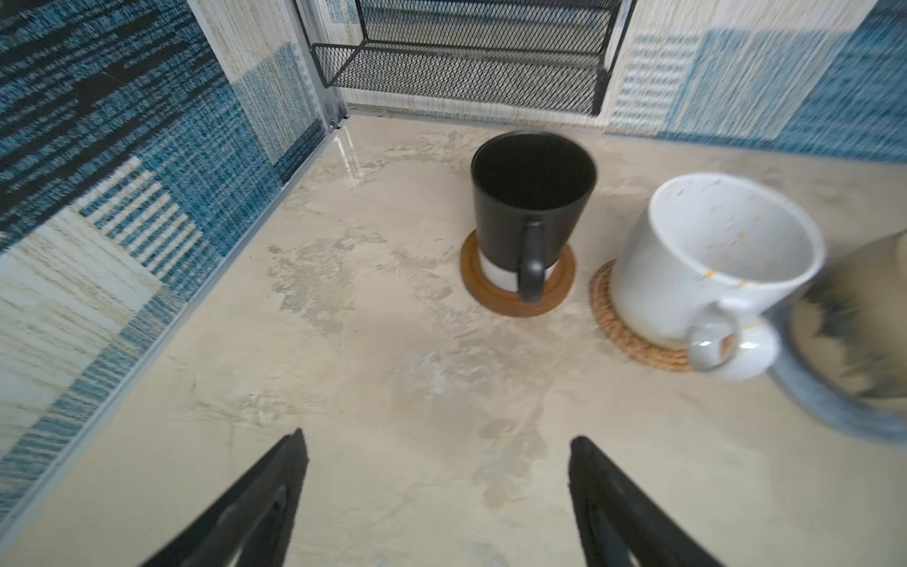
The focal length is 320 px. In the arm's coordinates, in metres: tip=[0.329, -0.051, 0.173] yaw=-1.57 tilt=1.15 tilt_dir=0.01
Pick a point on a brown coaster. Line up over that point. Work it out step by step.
Brown coaster: at (499, 300)
Going straight down, the gripper lands at: (439, 508)
Gap right in the image: about 0.056 m
Gap up in the image: about 0.142 m
Image right, in the arm's axes = (cos(yaw), sin(yaw)) = (cos(-1.57), sin(-1.57)) = (0.001, -1.000)
Image up, in the arm's axes = (-sin(yaw), cos(yaw)) = (1.000, 0.001)
Move = gap right * image right + gap up * image up = 0.056 * (0.001, -1.000) + 0.142 * (1.000, 0.001) = (0.142, -0.056) m
New position = tip + move = (0.329, -0.051) + (0.142, -0.056) = (0.471, -0.107) m
Length of the move = sqrt(0.142^2 + (-0.056)^2) = 0.153 m
Lined up already (within 0.02 m)? 0.153 >= 0.02, so no
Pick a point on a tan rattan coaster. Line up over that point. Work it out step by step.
Tan rattan coaster: at (666, 359)
Going straight down, the gripper lands at: (439, 508)
Gap right in the image: about 0.180 m
Gap up in the image: about 0.086 m
Image right, in the arm's axes = (cos(yaw), sin(yaw)) = (cos(-1.57), sin(-1.57)) = (0.001, -1.000)
Image up, in the arm's axes = (-sin(yaw), cos(yaw)) = (1.000, 0.001)
Move = gap right * image right + gap up * image up = 0.180 * (0.001, -1.000) + 0.086 * (1.000, 0.001) = (0.086, -0.180) m
New position = tip + move = (0.329, -0.051) + (0.086, -0.180) = (0.415, -0.231) m
Length of the move = sqrt(0.086^2 + (-0.180)^2) = 0.199 m
Lined up already (within 0.02 m)? 0.199 >= 0.02, so no
